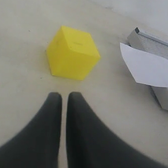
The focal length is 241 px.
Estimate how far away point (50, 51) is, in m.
0.41
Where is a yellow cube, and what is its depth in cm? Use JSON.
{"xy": [72, 52], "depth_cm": 36.3}
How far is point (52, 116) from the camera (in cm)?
9.0
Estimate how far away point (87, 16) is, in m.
0.63
